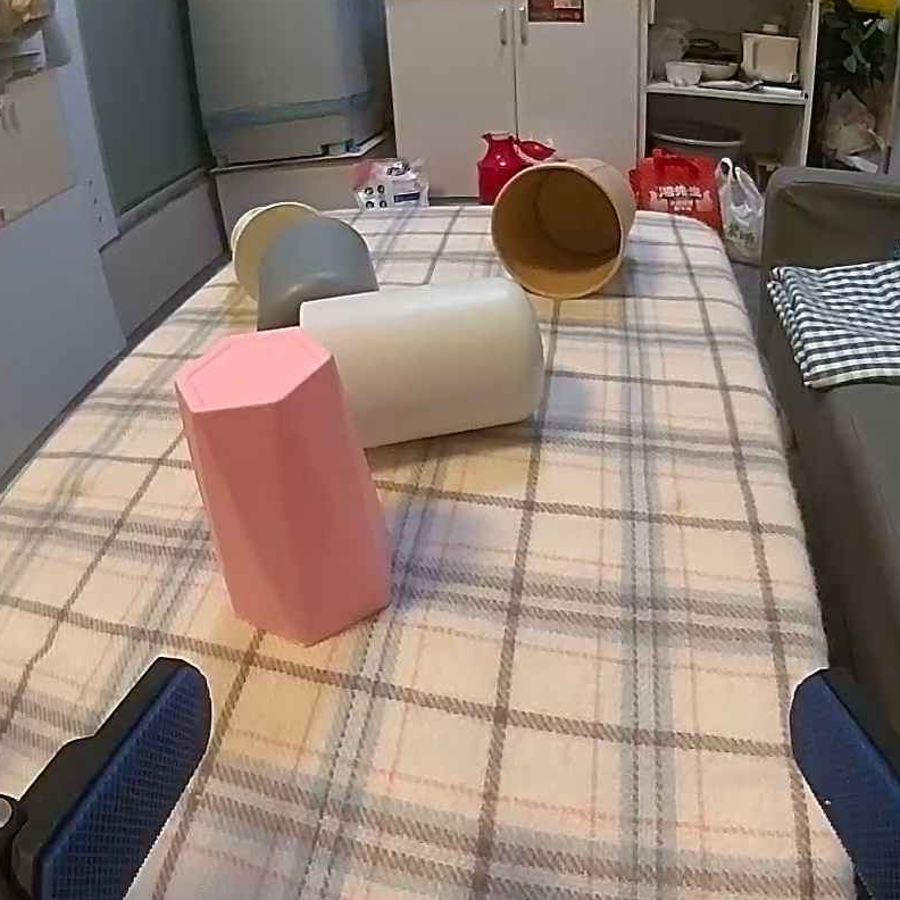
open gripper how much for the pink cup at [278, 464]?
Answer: 5.5cm or so.
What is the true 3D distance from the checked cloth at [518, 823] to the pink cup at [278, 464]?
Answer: Around 12.7cm, point to point.
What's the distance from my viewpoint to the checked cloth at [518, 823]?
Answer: The depth is 18.5cm.
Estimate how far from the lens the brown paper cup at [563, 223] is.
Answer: Approximately 49.5cm.
